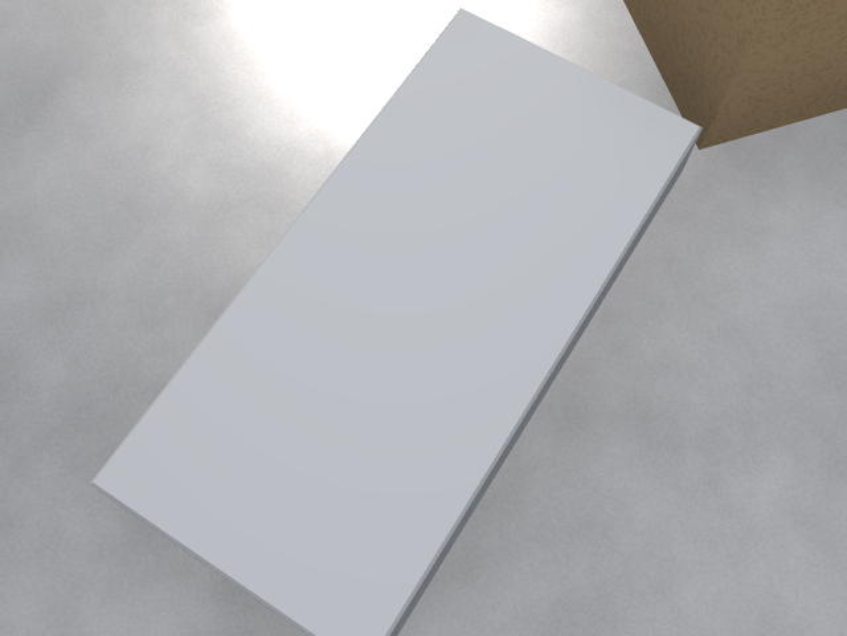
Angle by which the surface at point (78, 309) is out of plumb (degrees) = 90
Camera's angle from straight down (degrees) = 23
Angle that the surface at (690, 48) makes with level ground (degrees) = 90
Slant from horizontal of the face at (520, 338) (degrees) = 0
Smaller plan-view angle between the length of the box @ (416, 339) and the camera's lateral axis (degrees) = 58
